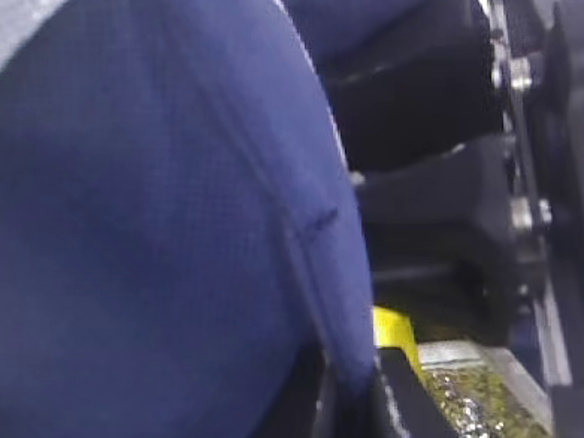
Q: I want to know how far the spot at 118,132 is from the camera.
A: 10.4 cm
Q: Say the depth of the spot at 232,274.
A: 11.3 cm
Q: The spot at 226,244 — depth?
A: 11.1 cm
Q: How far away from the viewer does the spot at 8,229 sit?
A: 11.1 cm
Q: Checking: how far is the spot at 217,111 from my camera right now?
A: 10.1 cm
